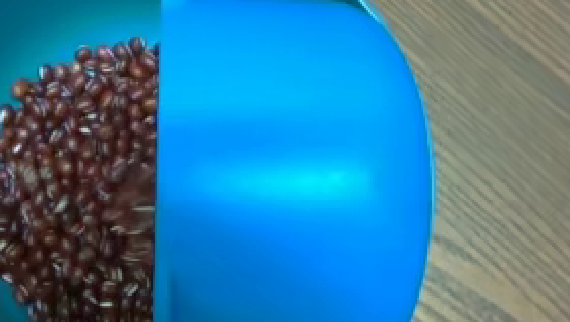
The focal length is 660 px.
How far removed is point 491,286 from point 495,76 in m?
0.099

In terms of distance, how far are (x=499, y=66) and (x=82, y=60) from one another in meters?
0.200

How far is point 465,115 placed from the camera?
329 mm

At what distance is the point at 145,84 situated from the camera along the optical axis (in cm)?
24.9

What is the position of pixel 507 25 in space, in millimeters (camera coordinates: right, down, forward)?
(106, -65, 342)

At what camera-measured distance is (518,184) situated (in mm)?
327

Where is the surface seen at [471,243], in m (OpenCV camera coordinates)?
(0.083, 0.038, 0.317)

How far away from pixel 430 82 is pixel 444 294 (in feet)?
0.323

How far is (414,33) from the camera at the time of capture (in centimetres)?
33.1

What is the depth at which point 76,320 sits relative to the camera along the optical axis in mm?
229

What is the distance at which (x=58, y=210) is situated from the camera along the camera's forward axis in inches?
9.05

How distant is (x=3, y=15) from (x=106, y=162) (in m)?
0.063

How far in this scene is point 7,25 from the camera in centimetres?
21.8

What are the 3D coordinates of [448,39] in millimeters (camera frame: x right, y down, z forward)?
(77, -58, 334)

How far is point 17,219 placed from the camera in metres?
0.229

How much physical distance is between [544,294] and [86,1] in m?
0.238

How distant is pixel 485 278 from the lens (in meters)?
0.316

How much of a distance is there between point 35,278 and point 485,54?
234 mm
